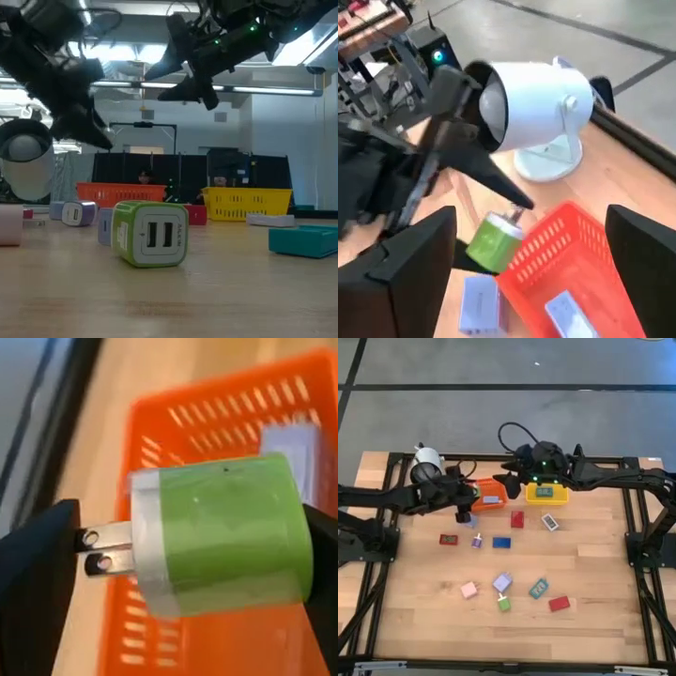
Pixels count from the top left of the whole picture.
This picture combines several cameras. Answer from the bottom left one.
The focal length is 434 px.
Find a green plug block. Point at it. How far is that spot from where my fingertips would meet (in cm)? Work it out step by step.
Where the fingertips would meet: at (181, 520), depth ≈ 11.0 cm
Green plug block: at (224, 533), depth ≈ 8.5 cm
Forward = object depth - fingertip depth = 8.5 - 11.0 = -2.5 cm
Right of the fingertips ≈ 0.6 cm
Down from the fingertips ≈ -0.2 cm
Total distance = sqrt(forward^2 + right^2 + down^2) = sqrt((-2.5)^2 + 0.6^2 + (-0.2)^2) = 2.6 cm
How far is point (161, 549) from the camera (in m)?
0.085
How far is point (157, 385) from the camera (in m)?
0.326
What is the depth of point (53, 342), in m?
2.053
